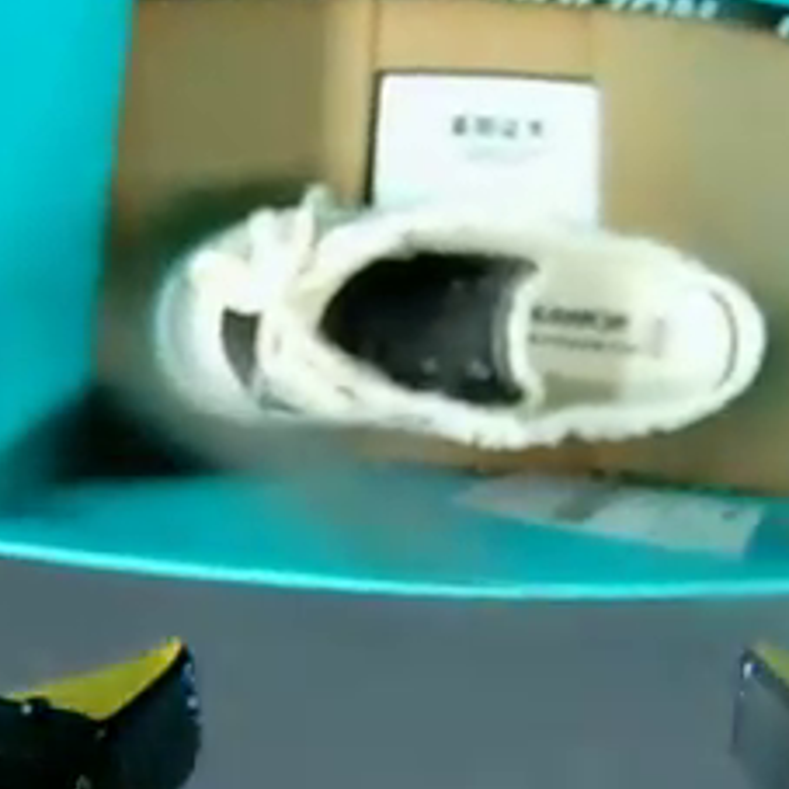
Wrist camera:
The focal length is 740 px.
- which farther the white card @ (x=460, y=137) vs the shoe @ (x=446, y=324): white card
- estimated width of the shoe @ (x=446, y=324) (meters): 0.085
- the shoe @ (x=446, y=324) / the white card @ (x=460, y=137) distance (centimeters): 11.9
